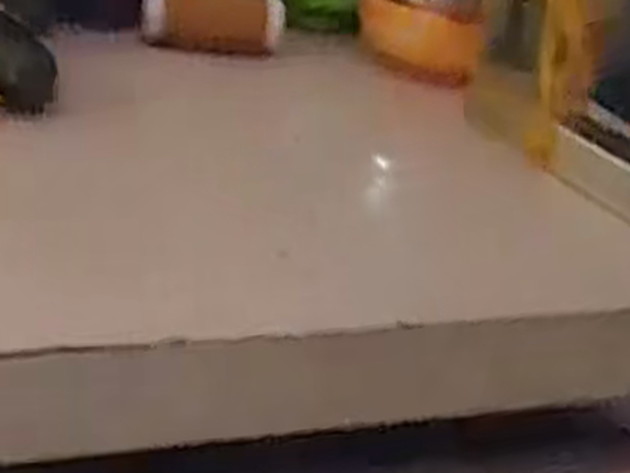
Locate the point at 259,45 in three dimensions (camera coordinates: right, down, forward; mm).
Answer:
(-23, -77, 433)

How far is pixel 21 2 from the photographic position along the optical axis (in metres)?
0.41

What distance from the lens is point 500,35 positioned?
39.7 cm

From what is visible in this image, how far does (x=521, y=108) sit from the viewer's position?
1.313 feet

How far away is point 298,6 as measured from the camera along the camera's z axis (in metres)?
0.46

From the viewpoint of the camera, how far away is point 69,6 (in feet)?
1.39

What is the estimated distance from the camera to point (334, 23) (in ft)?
1.50

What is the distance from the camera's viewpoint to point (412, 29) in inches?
17.14

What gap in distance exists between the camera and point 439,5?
16.90 inches

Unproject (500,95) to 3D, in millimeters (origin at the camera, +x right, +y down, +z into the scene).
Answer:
(67, -51, 402)

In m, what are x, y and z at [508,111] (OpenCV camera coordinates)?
(0.069, -0.045, 0.402)

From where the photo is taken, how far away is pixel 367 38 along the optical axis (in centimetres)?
44.5
